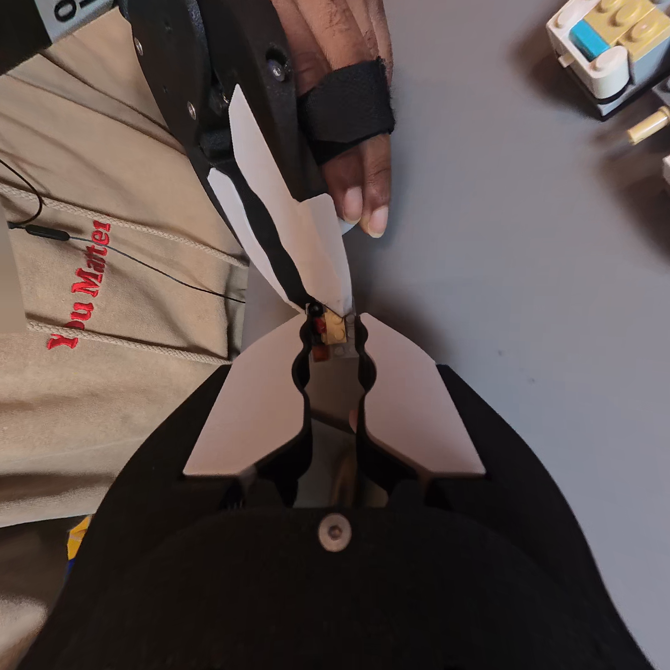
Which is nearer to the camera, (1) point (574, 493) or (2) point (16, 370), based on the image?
(1) point (574, 493)

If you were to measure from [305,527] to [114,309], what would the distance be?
26.3cm

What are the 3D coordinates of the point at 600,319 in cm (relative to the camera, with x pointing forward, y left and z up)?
(9.2, -8.7, 0.5)

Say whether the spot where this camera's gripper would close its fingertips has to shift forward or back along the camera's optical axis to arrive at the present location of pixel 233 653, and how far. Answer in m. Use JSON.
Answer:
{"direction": "back", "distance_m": 0.107}

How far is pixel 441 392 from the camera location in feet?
0.274

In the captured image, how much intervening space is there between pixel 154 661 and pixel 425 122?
0.209m

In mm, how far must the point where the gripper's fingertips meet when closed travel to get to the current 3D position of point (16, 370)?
229

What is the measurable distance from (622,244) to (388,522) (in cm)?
11.1

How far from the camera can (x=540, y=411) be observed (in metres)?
0.102

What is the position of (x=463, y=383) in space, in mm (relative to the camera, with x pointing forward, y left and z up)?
(87, -40, -15)

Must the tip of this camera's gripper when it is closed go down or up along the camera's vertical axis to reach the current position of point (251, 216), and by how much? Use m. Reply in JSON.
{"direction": "up", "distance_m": 0.050}

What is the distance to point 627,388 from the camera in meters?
0.086

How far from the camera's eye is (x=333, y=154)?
0.105 meters

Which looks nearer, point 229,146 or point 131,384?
point 229,146

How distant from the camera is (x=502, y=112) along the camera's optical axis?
0.122 meters

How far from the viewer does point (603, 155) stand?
0.096 meters

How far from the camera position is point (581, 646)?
38 millimetres

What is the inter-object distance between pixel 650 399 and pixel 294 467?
0.104 metres

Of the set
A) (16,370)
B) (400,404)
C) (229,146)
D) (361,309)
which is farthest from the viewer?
(16,370)

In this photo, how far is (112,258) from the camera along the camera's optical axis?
24.3cm

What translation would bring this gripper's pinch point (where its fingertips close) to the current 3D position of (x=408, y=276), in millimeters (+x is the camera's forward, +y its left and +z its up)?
(6, -40, 23)

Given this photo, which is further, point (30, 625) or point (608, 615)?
point (30, 625)

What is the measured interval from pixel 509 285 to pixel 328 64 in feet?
0.348

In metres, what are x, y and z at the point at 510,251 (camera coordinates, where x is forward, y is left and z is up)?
(0.115, -0.071, 0.034)

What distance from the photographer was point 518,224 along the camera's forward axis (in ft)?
0.371

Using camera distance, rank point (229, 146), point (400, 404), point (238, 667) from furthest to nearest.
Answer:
point (229, 146)
point (400, 404)
point (238, 667)

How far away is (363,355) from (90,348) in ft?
0.771
